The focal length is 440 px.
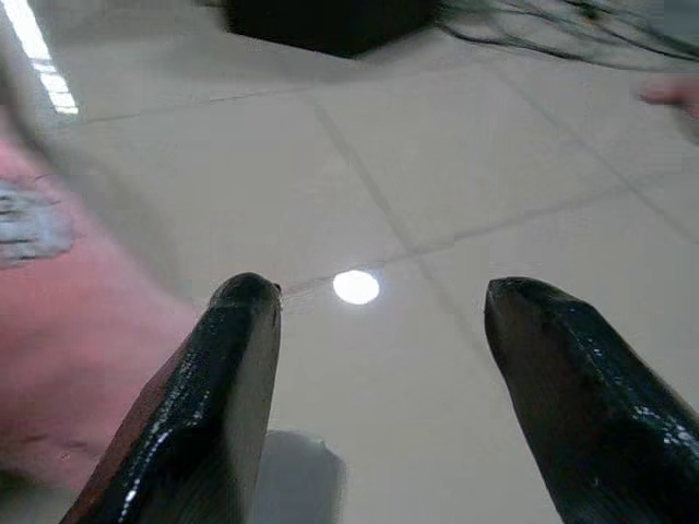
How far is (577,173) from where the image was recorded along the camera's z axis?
0.908 m

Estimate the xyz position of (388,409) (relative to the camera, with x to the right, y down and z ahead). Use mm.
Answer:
(52, 196, 569)

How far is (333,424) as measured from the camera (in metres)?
0.546

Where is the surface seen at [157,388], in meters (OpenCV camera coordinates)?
(-0.026, 0.018, 0.061)

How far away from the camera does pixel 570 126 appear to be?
1.006 meters

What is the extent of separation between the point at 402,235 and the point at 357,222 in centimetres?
8.1

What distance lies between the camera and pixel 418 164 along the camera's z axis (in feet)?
2.860

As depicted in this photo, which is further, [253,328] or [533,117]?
[533,117]

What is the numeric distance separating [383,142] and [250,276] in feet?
2.775

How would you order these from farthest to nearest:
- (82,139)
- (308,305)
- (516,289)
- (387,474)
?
(82,139) → (308,305) → (387,474) → (516,289)

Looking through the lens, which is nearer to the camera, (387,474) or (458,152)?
(387,474)

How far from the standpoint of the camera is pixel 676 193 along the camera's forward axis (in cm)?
90.7

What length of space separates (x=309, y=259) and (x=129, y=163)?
1.304 ft

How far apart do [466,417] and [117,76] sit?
94.4cm

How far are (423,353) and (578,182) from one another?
0.529 m

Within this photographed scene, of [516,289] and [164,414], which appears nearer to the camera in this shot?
[164,414]

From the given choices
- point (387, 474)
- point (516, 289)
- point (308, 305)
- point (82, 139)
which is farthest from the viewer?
point (82, 139)

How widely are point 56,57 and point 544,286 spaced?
117.0 cm

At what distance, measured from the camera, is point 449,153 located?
900 mm

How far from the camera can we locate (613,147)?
38.40 inches

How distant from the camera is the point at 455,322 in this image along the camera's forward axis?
67.1 cm

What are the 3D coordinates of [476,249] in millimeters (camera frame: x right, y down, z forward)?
(223, -14, 767)

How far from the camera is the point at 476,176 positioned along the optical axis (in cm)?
87.0
